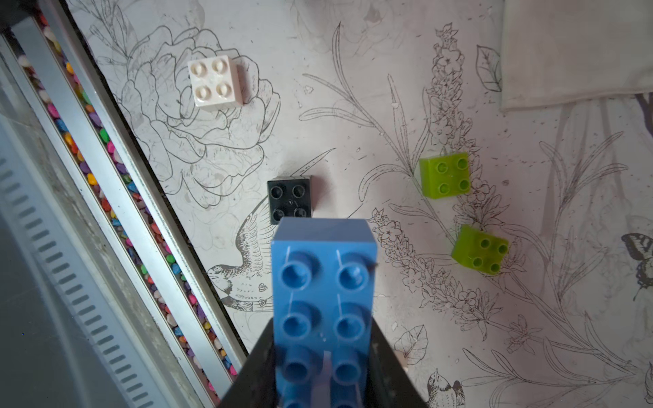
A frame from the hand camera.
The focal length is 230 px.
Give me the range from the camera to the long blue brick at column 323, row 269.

6.9 cm, roughly.

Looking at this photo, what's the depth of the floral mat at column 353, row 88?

Approximately 19.4 cm.

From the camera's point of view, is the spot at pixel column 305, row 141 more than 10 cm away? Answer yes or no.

yes

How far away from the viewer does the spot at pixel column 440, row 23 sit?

Somewhere near 18.7 cm.

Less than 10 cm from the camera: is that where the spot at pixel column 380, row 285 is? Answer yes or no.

no

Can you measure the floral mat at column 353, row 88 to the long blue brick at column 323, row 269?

That's roughly 16.7 cm.

